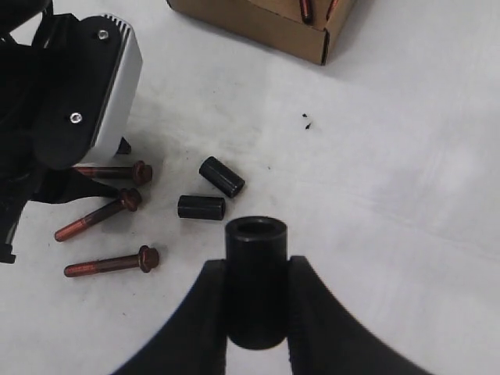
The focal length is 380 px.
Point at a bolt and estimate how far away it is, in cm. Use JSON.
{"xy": [129, 201], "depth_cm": 29.6}
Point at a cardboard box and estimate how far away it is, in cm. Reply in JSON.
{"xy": [271, 23], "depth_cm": 29.0}
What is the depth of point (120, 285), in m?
0.295
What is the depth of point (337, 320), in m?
0.080
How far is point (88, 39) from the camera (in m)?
0.183
